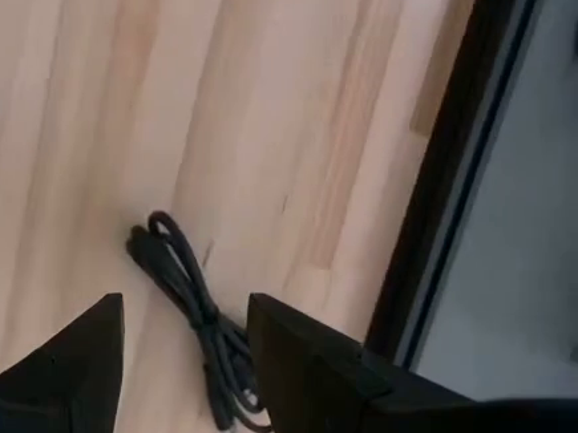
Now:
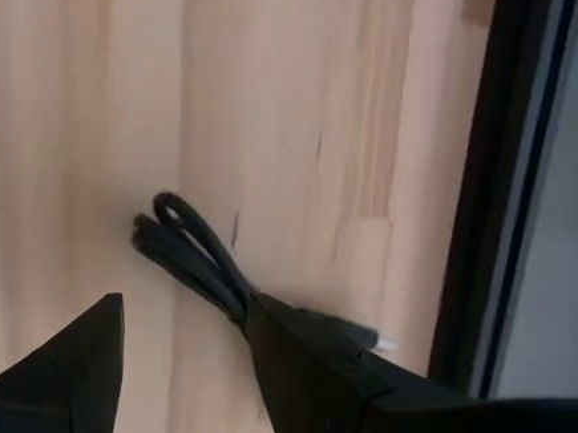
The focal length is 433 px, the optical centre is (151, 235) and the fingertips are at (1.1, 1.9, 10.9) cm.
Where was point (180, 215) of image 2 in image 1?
[168, 232]
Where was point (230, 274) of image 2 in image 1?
[199, 288]
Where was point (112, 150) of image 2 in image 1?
[125, 167]
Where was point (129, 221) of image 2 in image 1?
[127, 229]
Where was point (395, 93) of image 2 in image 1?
[352, 170]
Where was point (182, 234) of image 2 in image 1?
[166, 248]
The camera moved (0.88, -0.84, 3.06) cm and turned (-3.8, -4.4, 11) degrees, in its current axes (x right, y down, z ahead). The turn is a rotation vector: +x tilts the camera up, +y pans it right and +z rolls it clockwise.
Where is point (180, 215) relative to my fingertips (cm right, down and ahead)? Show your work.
Same point in image 1: (168, 232)
Lens distortion: small
With the camera's turn undone = (168, 232) rotated by (3.8, 4.4, -11) degrees = (198, 197)
Disparity in x = 198 - 180 = 18 px
Pixels from centre = 198 - 151 = 47 px
Depth = (focal length * move right - pixels from centre * move ahead) / disparity = (433 * 0.88 - 47 * 3.06) / 18 = (381.04 - 143.82) / 18 = 237.22 / 18 = 13.2 cm
Right of the camera = (x - centre x) * depth / focal length = (180 - 151) * 13.2 / 433 = 0.9 cm
Down from the camera = (y - centre y) * depth / focal length = (215 - 235) * 13.2 / 433 = -0.6 cm
Offset = (right, down, depth) - fingertips = (0.9, -0.6, 13.2) - (1.1, 1.9, 10.9) = (-0.2, -2.5, 2.3) cm
Between the fingers? no
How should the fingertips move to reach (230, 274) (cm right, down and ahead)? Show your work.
Same point in image 1: (199, 288)
Lens distortion: small
With the camera's turn undone = (199, 288) rotated by (3.8, 4.4, -11) degrees = (239, 246)
Disparity in y = 246 - 274 = -28 px
Pixels from centre = 246 - 235 = 11 px
Depth = (focal length * move down - pixels from centre * move ahead) / disparity = (433 * (-0.84) - 11 * 3.06) / (-28) = (-363.72 - 33.66) / (-28) = -397.38 / (-28) = 14.2 cm
Right of the camera = (x - centre x) * depth / focal length = (230 - 151) * 14.2 / 433 = 2.6 cm
Down from the camera = (y - centre y) * depth / focal length = (274 - 235) * 14.2 / 433 = 1.3 cm
Offset = (right, down, depth) - fingertips = (2.6, 1.3, 14.2) - (1.1, 1.9, 10.9) = (1.5, -0.6, 3.3) cm
Between the fingers? no
